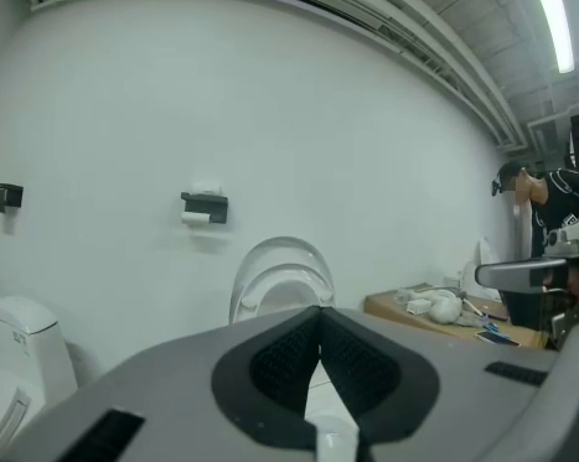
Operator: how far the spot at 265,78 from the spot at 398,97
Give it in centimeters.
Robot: 98.6 cm.
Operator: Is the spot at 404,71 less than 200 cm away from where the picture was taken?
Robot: Yes.
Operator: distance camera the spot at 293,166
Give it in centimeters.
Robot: 82.7 cm.
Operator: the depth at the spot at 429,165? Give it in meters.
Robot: 1.128 m.
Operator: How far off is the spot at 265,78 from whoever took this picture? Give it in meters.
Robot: 0.771 m.
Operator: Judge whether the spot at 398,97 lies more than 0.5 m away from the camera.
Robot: Yes.
